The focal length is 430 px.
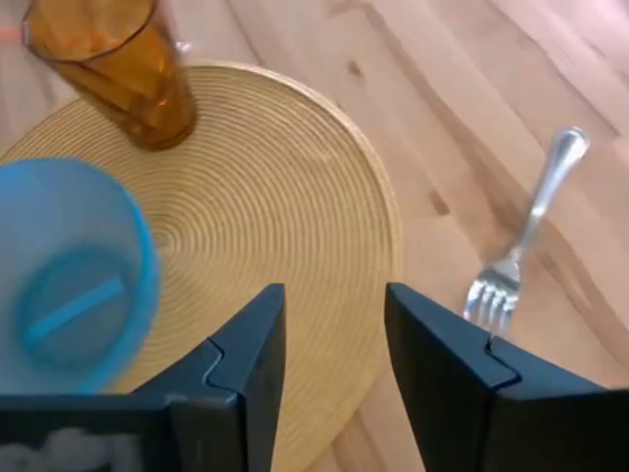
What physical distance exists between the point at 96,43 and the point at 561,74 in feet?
1.160

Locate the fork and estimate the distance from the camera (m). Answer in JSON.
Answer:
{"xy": [497, 286], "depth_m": 0.285}

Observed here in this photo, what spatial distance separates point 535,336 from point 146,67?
0.303m

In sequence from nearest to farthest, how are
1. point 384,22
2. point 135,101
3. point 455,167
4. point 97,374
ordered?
point 97,374 < point 135,101 < point 455,167 < point 384,22

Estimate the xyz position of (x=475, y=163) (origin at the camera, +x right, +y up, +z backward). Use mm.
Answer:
(121, 55, -324)

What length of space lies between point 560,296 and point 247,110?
0.273 meters

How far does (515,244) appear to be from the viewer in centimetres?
29.6

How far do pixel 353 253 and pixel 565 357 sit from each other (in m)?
0.147

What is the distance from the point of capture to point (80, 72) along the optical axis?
254 mm

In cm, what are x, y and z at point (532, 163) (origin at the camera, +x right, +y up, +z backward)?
(16.3, 5.4, -32.0)

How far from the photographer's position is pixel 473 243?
0.984 feet

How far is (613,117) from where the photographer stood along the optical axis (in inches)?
12.95

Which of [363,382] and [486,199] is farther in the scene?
[486,199]

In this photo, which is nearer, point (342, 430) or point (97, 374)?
point (97, 374)

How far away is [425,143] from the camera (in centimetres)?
33.5

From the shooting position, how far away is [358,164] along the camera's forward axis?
329 mm

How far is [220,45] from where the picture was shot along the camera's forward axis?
39.4 centimetres

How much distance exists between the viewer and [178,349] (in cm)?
28.8
